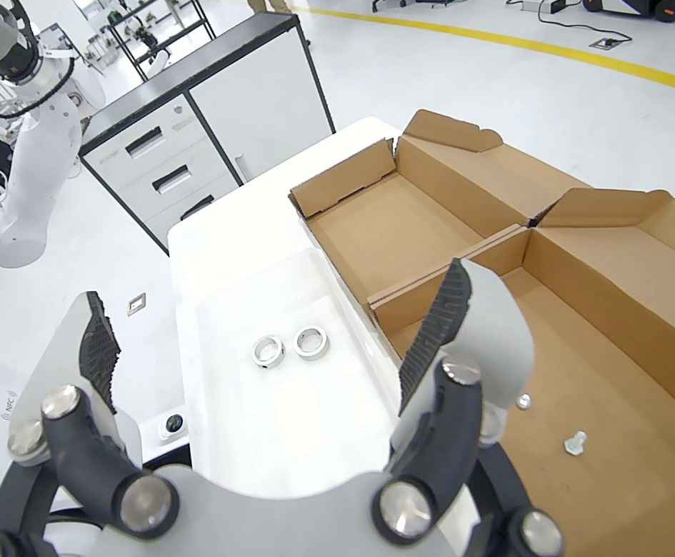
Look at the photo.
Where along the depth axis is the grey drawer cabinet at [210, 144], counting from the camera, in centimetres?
Estimated at 100.5 centimetres.
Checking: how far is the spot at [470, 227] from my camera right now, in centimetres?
It's about 54.7 centimetres away.
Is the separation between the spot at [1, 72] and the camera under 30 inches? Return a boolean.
true
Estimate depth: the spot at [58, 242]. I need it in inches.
It's roughly 96.9 inches from the lens.
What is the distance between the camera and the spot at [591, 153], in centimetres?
Around 150.5 centimetres.
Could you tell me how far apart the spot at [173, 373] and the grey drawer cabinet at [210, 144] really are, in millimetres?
roughly 917 millimetres
